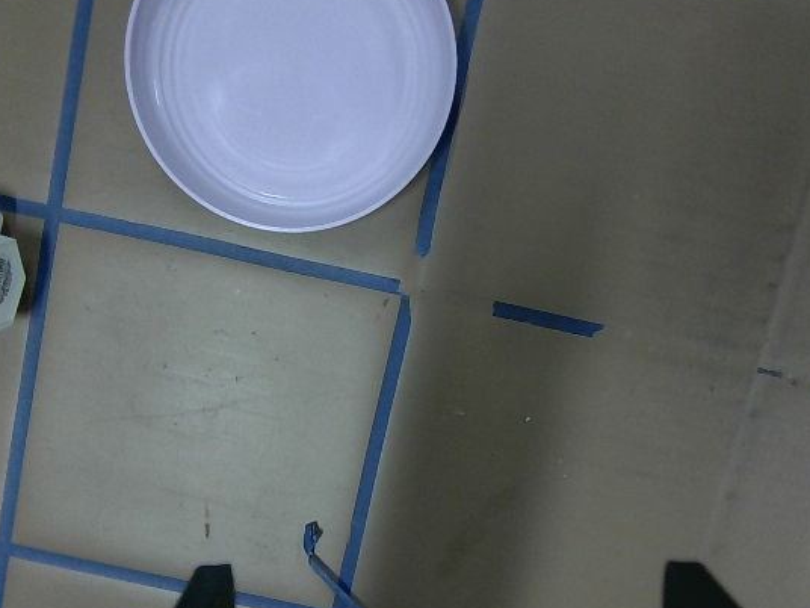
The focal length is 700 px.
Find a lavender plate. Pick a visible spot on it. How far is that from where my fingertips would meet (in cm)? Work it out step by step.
Where the fingertips would meet: pixel (452, 569), depth: about 16.0 cm
Lavender plate: pixel (290, 86), depth: about 44.1 cm
Ahead = object depth - fingertip depth = 44.1 - 16.0 = 28.1 cm
Right of the fingertips: about -8.1 cm
Down from the fingertips: about -20.2 cm
Straight-line distance = sqrt(ahead^2 + right^2 + down^2) = sqrt(28.1^2 + (-8.1)^2 + (-20.2)^2) = 35.5 cm
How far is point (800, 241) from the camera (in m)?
0.46
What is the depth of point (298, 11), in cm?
43.4
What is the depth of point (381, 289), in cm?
46.4
